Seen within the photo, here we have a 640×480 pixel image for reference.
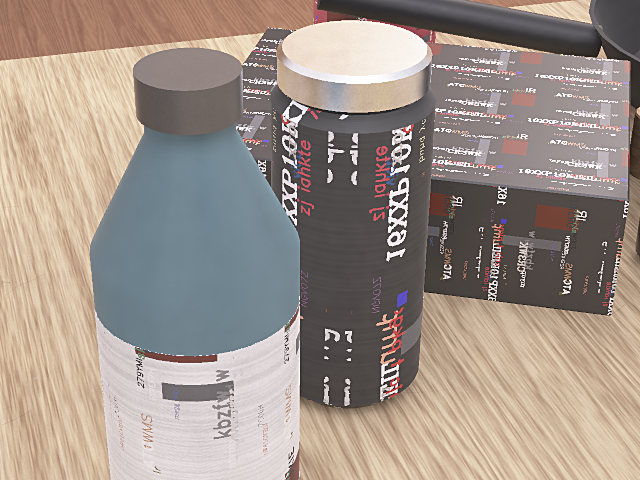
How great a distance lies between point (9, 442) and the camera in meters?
0.49

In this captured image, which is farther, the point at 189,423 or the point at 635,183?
the point at 635,183

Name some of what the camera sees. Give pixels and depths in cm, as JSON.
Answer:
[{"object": "jar", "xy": [356, 201], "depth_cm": 45.8}]

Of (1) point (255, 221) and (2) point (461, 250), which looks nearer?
(1) point (255, 221)

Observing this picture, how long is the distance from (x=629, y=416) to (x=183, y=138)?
0.26 metres

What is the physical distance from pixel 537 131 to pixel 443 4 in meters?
0.18

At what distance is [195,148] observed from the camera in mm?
345

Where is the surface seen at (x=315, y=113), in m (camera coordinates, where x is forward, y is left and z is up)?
(0.448, 0.002, 0.045)

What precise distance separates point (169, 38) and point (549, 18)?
198.8 cm

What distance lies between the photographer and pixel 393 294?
0.48 metres

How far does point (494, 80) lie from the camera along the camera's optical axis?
65.0 cm

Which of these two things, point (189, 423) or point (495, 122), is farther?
point (495, 122)

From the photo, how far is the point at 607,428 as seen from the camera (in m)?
0.51

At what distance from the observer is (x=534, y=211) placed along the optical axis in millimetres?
555

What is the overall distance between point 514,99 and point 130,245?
0.32 m

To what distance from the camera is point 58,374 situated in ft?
1.74

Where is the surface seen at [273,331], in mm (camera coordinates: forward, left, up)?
(367, 14, -27)

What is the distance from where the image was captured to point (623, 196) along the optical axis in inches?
21.44
